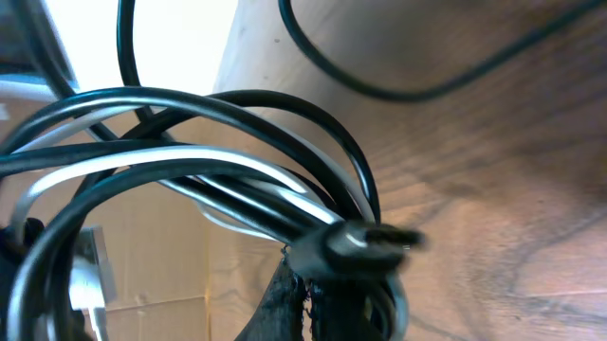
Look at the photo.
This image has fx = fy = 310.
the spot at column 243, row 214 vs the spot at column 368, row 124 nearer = the spot at column 243, row 214
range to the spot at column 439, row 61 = 0.176 meters
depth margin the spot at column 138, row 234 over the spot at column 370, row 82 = 0.655 meters
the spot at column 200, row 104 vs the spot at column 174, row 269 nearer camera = the spot at column 200, row 104
